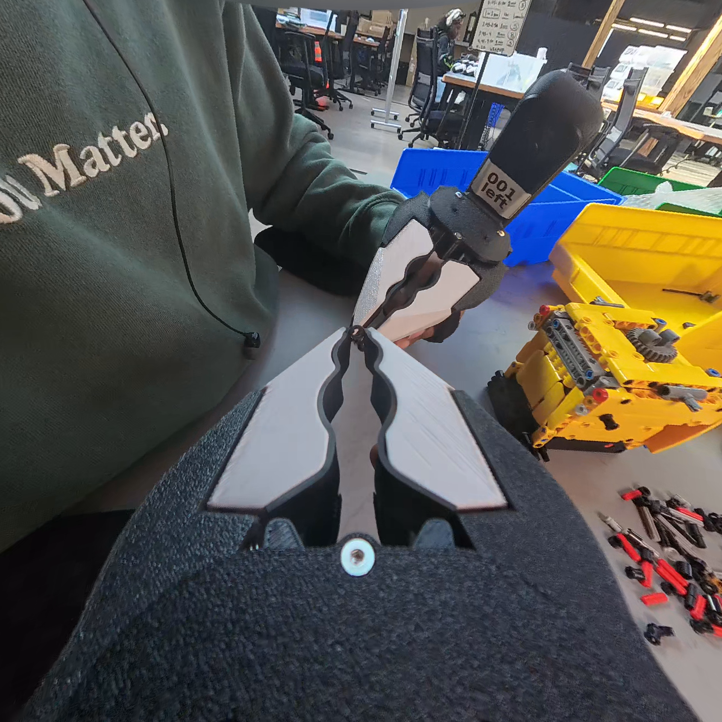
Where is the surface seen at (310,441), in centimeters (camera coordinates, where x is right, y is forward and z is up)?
(-1.3, 7.8, -2.1)

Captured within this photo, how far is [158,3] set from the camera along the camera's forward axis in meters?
0.17

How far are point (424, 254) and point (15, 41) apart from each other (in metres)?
0.20

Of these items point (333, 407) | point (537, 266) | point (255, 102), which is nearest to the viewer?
point (333, 407)

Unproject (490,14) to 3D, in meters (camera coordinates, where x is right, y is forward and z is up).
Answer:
(0.690, 1.613, 1.843)

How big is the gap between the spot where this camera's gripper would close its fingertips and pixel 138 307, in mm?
121

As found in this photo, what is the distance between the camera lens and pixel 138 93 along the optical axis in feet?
0.53

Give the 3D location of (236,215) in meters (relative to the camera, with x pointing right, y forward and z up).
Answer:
(-0.102, 0.249, 0.119)

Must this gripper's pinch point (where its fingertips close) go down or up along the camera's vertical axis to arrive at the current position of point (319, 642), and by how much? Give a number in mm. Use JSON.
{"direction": "down", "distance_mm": 54}

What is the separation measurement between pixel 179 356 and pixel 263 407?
134 millimetres

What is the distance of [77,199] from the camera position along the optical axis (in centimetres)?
14.0

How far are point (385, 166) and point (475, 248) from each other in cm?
336.5

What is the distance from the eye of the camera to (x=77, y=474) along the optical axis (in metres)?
0.15

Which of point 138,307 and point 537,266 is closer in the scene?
point 138,307

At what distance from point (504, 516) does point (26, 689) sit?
0.20m

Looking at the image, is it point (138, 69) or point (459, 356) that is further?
point (459, 356)

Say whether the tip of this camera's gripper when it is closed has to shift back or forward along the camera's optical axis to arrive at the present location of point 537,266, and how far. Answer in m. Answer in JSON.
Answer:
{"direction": "forward", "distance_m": 0.339}

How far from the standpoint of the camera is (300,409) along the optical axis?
0.09m

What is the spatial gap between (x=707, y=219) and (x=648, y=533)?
46.0 centimetres

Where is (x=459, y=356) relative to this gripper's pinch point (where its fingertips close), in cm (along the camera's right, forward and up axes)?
(10.4, 16.8, -0.9)

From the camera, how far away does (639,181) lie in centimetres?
63.4

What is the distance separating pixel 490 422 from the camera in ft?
0.28

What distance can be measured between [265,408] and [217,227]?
0.640 feet

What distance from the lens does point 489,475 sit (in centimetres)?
6.9

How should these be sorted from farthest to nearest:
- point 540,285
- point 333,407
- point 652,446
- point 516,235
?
point 540,285 → point 516,235 → point 652,446 → point 333,407

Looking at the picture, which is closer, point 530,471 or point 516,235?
point 530,471

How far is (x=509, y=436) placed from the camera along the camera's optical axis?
80mm
